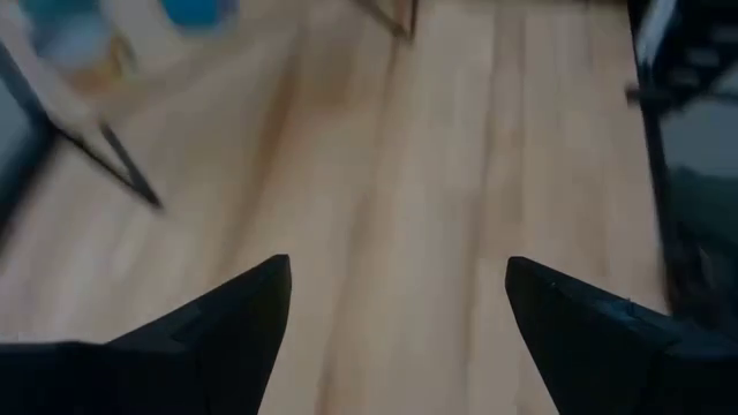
lens-to-spot at (444, 208) distance (cm) = 42.6
the spot at (400, 190) distance from viewpoint (cm) = 43.5
the spot at (684, 248) distance from viewpoint (cm) = 39.0
depth to the spot at (435, 307) (cm) = 38.2
nearer item, the spot at (66, 125) vs the spot at (618, 150) = spot at (66, 125)
range the spot at (618, 150) to the spot at (684, 248) (cm) = 13.4
